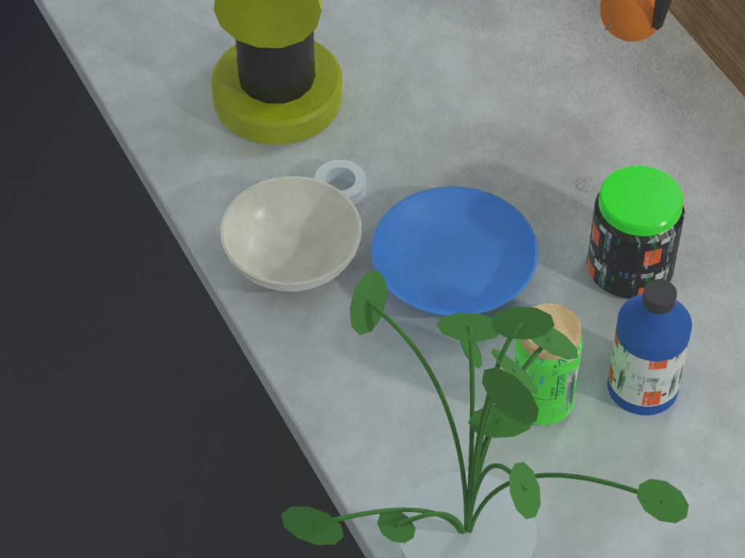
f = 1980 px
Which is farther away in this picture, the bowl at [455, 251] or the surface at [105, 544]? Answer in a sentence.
That's the surface at [105, 544].
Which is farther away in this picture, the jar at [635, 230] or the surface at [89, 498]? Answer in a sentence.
That's the surface at [89, 498].
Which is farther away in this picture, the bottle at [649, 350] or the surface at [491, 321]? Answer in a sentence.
That's the bottle at [649, 350].
